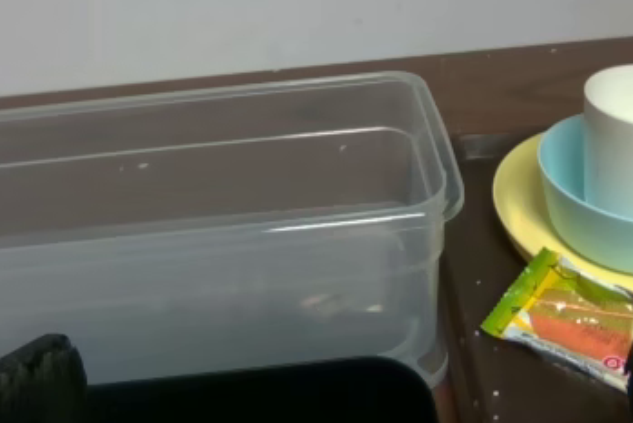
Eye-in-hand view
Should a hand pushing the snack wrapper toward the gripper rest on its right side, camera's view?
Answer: Yes.
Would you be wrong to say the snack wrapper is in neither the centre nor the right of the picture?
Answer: Yes.
